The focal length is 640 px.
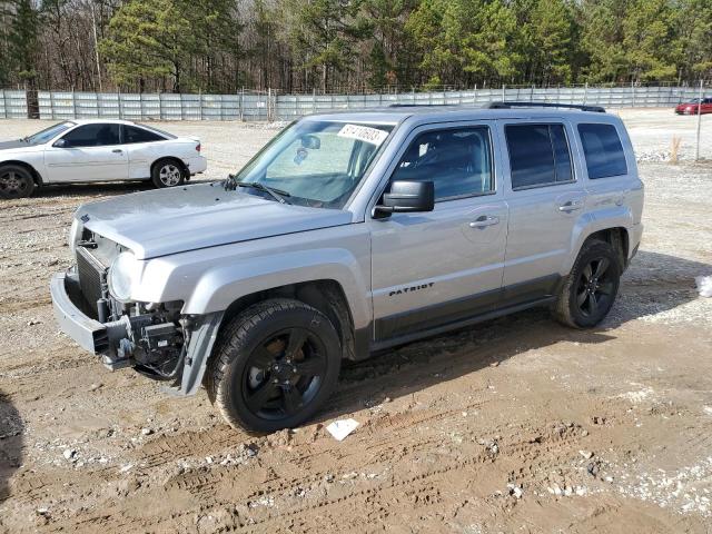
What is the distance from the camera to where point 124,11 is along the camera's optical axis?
5562 cm

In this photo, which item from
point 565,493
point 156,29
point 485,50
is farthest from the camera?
point 485,50

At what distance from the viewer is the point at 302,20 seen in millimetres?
59500

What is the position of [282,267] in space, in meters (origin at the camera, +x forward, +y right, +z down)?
(3.68, -0.43, 0.00)

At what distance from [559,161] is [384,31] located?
227ft

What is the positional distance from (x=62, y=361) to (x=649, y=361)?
184 inches

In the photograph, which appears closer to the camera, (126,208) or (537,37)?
(126,208)

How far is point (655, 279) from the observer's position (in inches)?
296

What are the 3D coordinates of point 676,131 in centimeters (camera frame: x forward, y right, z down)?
(3108, 1568, -660)

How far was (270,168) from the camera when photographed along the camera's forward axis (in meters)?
4.81

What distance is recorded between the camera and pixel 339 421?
411 centimetres

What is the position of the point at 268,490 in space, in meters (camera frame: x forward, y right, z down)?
(3.40, -0.47, 1.19)

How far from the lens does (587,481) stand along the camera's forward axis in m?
3.55

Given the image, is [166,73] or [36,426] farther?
[166,73]

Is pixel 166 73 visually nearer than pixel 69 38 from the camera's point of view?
Yes

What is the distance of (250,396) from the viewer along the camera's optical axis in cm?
380

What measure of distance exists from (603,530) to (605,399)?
152 cm

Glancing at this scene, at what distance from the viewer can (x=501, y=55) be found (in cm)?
6844

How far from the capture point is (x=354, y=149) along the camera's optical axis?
14.6ft

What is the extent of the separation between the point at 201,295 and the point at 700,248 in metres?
8.00

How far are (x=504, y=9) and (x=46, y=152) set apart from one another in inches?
2551

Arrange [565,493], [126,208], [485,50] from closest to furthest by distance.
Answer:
[565,493] → [126,208] → [485,50]

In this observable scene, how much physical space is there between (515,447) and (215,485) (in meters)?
1.79
